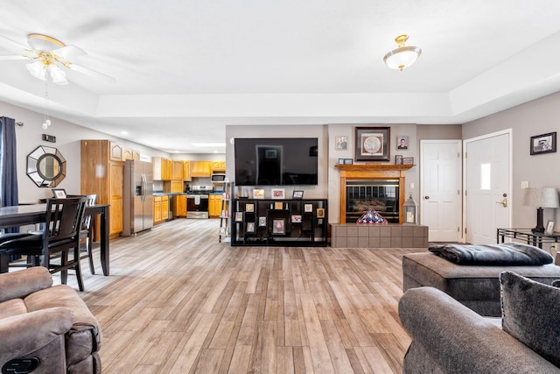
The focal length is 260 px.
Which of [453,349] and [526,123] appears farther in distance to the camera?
[526,123]

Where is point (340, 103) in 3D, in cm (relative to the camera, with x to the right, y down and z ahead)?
(105, -144, 448)

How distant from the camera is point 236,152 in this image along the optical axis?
5.05m

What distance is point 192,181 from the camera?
32.3 ft

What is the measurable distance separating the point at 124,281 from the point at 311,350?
2348 mm

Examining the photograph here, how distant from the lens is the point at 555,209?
328cm

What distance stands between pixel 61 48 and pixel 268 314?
310 cm

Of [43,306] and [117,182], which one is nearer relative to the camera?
[43,306]

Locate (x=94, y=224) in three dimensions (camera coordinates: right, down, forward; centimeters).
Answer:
(-357, 73, 501)

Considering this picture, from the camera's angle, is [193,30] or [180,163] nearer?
[193,30]

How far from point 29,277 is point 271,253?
314 centimetres

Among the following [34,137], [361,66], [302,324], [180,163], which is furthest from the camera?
[180,163]

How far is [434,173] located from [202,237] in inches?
194

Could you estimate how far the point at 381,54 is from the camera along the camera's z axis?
310 cm

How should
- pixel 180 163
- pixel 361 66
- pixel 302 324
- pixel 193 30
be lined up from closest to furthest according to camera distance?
pixel 302 324
pixel 193 30
pixel 361 66
pixel 180 163

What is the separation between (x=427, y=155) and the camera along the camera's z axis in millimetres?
5102

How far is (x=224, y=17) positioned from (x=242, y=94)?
6.62 ft

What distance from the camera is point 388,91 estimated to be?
436 cm

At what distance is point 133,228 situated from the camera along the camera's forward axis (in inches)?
226

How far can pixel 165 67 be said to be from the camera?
136 inches

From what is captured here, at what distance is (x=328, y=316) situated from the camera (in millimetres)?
2182

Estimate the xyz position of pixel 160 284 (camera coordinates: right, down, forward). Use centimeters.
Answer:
(-134, 109, 291)

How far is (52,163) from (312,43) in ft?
15.7
